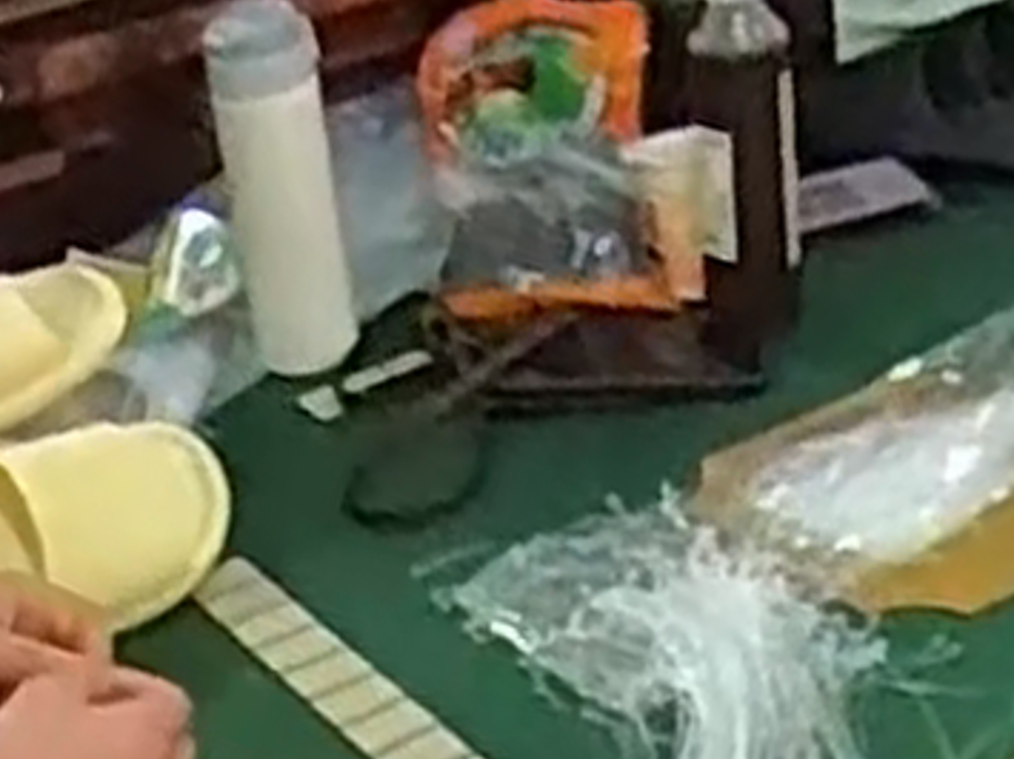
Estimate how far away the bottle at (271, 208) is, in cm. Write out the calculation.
Edges: (251, 0), (307, 375)
Real size ≈ 23.6 cm
Size in the image = sqrt((307 - 251)^2 + (375 - 0)^2) = 379 px
Focal length ≈ 2280 px
Distance from the camera = focal length * real size / size in the image = 2280 * 23.6 / 379 = 142.0 cm
